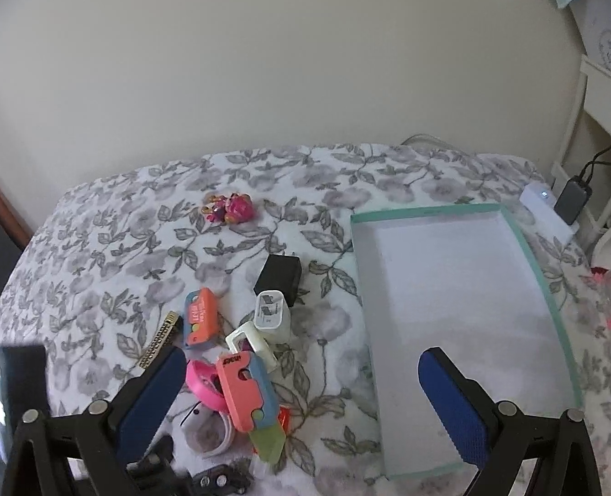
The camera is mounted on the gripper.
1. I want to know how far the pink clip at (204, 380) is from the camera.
222 mm
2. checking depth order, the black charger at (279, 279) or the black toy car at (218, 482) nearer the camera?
the black toy car
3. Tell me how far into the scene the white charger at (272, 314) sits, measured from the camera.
266 mm
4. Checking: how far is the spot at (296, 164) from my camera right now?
491 mm
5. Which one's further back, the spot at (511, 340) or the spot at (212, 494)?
the spot at (511, 340)
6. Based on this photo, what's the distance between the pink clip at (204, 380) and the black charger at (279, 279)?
135 mm
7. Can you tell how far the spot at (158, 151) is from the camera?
597 mm
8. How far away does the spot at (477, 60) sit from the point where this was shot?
354 mm
